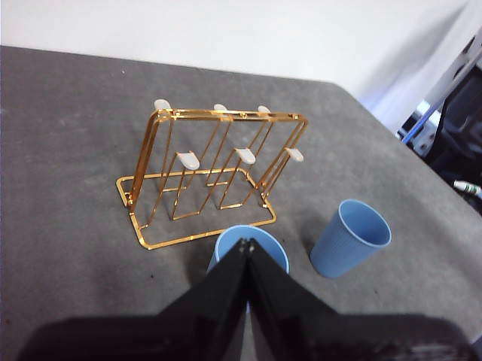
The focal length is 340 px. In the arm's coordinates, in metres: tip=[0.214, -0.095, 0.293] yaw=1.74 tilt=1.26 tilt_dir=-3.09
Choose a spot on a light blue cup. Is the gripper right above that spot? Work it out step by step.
Light blue cup: pixel (228, 238)
Where the gripper would land: below the image
Gap right in the image ≈ 0.047 m
Gap up in the image ≈ 0.177 m
Image right, in the arm's axes = (cos(yaw), sin(yaw)) = (cos(1.74), sin(1.74)) = (-0.168, 0.986)
Image up, in the arm's axes = (-sin(yaw), cos(yaw)) = (-0.986, -0.168)
Move = gap right × image right + gap up × image up = 0.047 × (-0.168, 0.986) + 0.177 × (-0.986, -0.168) = (-0.182, 0.017) m
Goal = tip + move = (0.214, -0.095) + (-0.182, 0.017) = (0.032, -0.078) m
Distance to move = √((-0.182)² + 0.017²) = 0.183 m
Lined up (within 0.02 m)? 0.183 ≥ 0.02, so no
